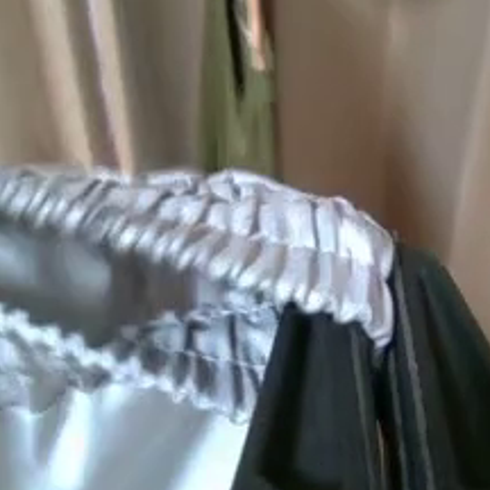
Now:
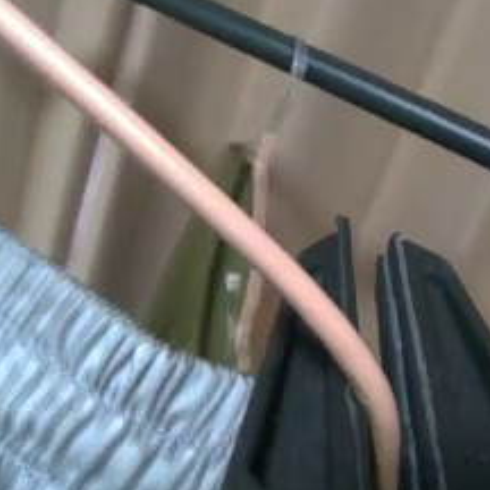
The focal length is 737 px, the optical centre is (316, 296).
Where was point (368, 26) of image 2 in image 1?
out of view
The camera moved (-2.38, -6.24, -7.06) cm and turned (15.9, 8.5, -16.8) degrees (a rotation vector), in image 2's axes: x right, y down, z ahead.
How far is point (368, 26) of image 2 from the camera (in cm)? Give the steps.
Same point in image 1: out of view, so can't triangulate
Depth by eye ≈ 52.6 cm
